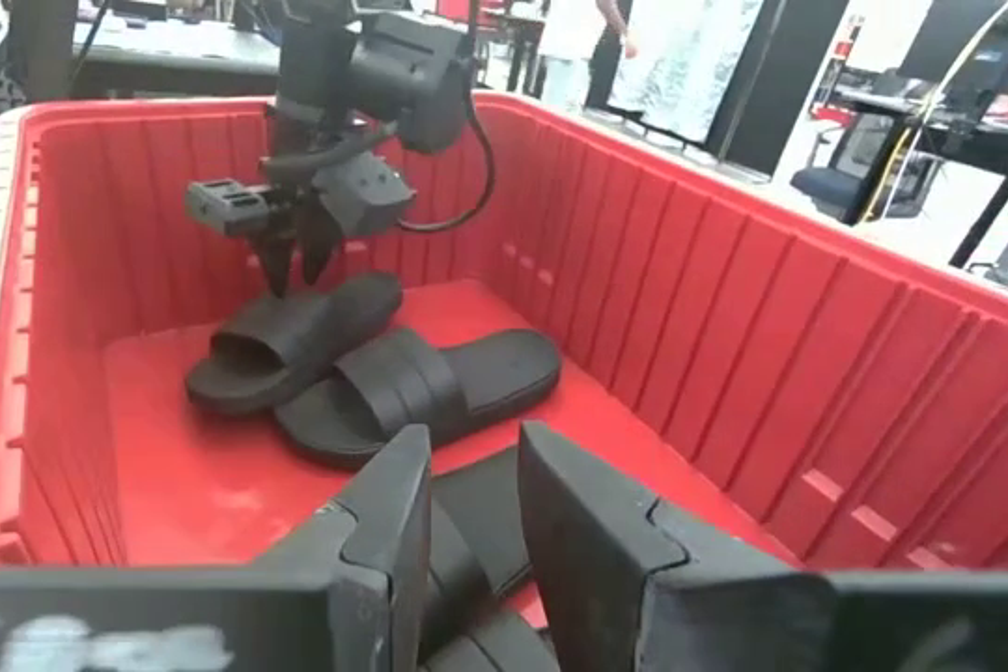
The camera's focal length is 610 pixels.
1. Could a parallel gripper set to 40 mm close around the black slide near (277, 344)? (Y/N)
N
